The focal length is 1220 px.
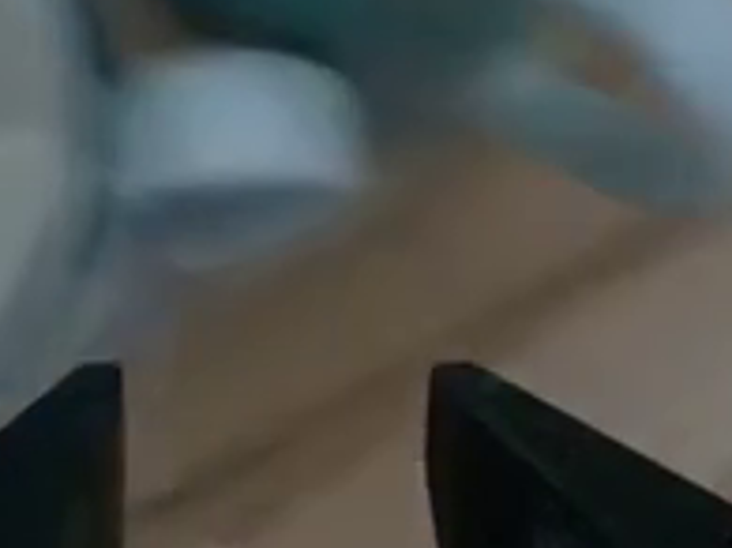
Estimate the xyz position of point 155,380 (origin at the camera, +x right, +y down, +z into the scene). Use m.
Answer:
(-0.050, 0.025, 0.287)

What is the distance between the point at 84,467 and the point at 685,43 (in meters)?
0.095

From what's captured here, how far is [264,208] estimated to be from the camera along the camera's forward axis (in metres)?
0.162

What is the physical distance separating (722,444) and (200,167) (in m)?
0.170

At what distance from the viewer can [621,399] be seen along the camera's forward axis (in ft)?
0.931

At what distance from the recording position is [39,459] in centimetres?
8.1

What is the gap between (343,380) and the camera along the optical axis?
286 mm

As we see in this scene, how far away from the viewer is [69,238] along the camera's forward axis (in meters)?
0.142

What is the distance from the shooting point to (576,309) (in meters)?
0.287

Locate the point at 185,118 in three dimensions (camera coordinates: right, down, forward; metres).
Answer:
(-0.023, -0.020, 0.153)

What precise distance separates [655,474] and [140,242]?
0.304 ft

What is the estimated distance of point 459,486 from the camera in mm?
97

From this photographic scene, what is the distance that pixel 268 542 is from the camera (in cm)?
28.1

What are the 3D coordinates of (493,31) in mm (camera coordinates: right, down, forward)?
(16, -32, 164)

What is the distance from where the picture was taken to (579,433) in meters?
0.093

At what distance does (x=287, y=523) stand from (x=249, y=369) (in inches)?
1.42
